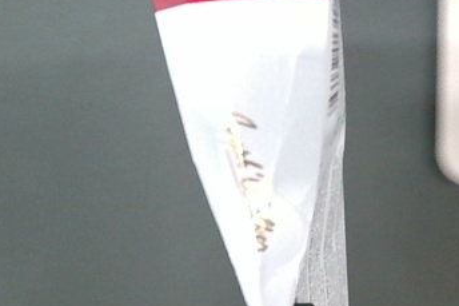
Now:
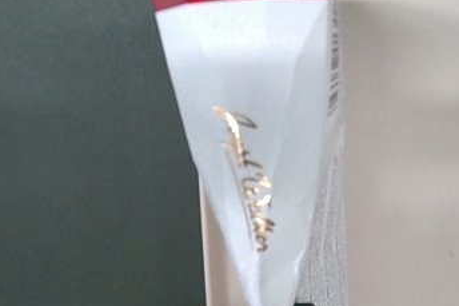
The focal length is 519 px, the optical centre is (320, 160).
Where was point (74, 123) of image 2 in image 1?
[361, 38]
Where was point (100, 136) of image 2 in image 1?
[376, 46]
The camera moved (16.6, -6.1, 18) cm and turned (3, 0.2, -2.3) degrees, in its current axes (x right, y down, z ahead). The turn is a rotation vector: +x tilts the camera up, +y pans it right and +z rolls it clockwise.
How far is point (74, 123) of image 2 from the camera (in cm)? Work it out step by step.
Same point in image 1: (361, 38)
Lens distortion: small
Corrected for the turn = (361, 38) rotated by (-3, -0.2, 2.3) degrees = (363, 68)
Parallax in x = 363 - 74 = 289 px
Pixels from centre = 363 - 320 = 43 px
Depth = (focal length × move right - pixels from centre × move ahead) / parallax = (519 × 16.6 - 43 × 18) / 289 = (8615.4 - 774) / 289 = 7841.4 / 289 = 27.1 cm
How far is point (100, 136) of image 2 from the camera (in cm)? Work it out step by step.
Same point in image 1: (376, 46)
Lens distortion: small
Corrected for the turn = (376, 46) rotated by (-3, -0.2, 2.3) degrees = (378, 76)
Parallax in x = 378 - 100 = 278 px
Pixels from centre = 378 - 320 = 58 px
Depth = (focal length × move right - pixels from centre × move ahead) / parallax = (519 × 16.6 - 58 × 18) / 278 = (8615.4 - 1044) / 278 = 7571.4 / 278 = 27.2 cm
